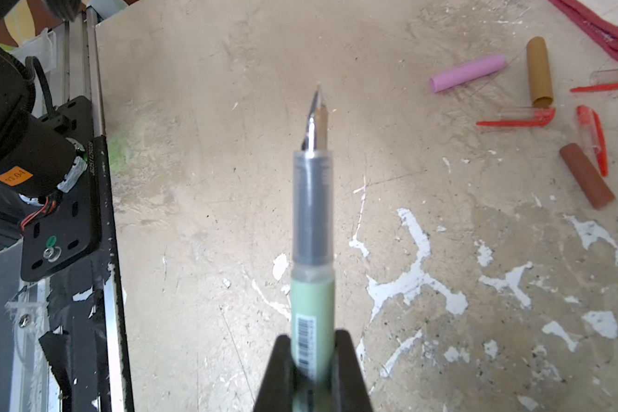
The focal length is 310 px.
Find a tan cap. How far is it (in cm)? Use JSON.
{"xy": [538, 70], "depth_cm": 23.4}
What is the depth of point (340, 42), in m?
0.321
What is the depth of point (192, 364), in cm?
21.5
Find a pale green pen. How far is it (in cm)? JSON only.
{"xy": [311, 294], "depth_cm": 7.7}
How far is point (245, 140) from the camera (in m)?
0.293
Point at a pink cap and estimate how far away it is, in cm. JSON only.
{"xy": [468, 73], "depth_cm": 25.4}
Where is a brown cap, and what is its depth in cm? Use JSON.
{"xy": [587, 181], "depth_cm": 19.8}
